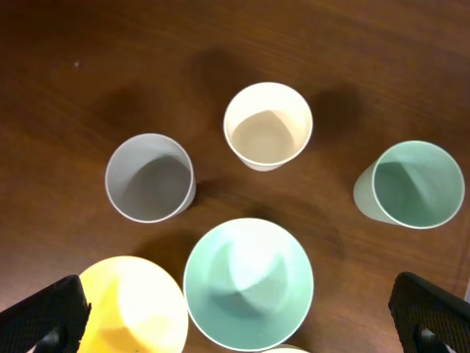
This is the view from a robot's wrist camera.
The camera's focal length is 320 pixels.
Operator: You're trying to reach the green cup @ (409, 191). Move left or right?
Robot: Right
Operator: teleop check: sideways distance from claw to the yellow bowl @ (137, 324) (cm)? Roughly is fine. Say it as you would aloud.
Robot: Left eleven centimetres
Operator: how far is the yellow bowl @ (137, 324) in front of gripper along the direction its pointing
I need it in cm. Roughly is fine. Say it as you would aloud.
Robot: Sixteen centimetres
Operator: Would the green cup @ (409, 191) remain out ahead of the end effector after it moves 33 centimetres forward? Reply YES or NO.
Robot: NO
